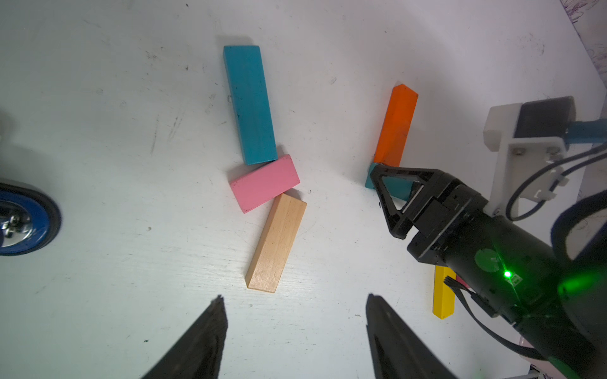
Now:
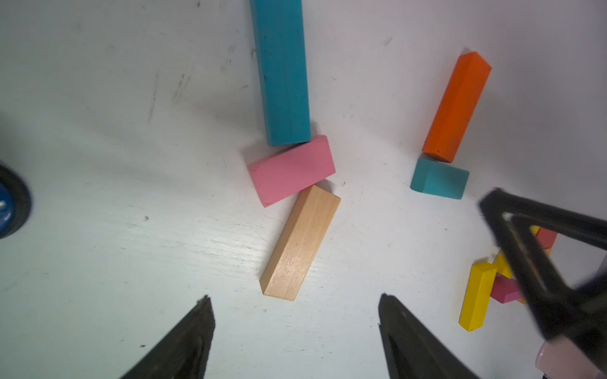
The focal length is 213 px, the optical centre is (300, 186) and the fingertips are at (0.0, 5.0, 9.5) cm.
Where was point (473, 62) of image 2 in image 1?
[403, 92]
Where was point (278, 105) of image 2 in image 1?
[250, 134]
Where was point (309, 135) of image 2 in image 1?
[276, 154]
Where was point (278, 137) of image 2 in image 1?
[251, 158]
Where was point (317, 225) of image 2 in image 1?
[289, 226]
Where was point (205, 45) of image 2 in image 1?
[192, 95]
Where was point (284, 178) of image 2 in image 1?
[259, 189]
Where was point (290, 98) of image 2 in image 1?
[258, 128]
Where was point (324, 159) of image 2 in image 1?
[290, 172]
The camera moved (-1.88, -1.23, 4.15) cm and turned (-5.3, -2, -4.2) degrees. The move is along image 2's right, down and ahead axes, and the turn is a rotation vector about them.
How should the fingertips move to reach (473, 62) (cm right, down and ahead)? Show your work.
In image 1: (403, 92)
Lens distortion: small
Without the rotation = (403, 92) rotated by (5.3, 2, 4.2) degrees = (425, 74)
Parallax in x = 425 - 473 = -48 px
Pixels from centre = 425 - 300 = 125 px
Depth = (focal length × move right - pixels from centre × move ahead) / parallax = (213 × (-1.88) - 125 × 4.15) / (-48) = (-400.44 - 518.75) / (-48) = -919.19 / (-48) = 19.1 cm
Right of the camera ≈ 15.6 cm
Down from the camera ≈ -10.5 cm
From the fingertips = (right, down, depth) - fingertips = (15.6, -10.5, 19.1) - (0.0, 5.0, 9.5) = (15.6, -15.5, 9.6) cm
Between the fingers? no
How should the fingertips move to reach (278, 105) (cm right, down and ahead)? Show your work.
In image 1: (250, 134)
Lens distortion: small
Without the rotation = (250, 134) rotated by (5.3, 2, 4.2) degrees = (261, 110)
Parallax in x = 261 - 278 = -17 px
Pixels from centre = 261 - 300 = -39 px
Depth = (focal length × move right - pixels from centre × move ahead) / parallax = (213 × (-1.88) - (-39) × 4.15) / (-17) = (-400.44 - (-161.85)) / (-17) = -238.59 / (-17) = 14.0 cm
Right of the camera ≈ -1.4 cm
Down from the camera ≈ -5.0 cm
From the fingertips = (right, down, depth) - fingertips = (-1.4, -5.0, 14.0) - (0.0, 5.0, 9.5) = (-1.4, -10.0, 4.5) cm
Between the fingers? no
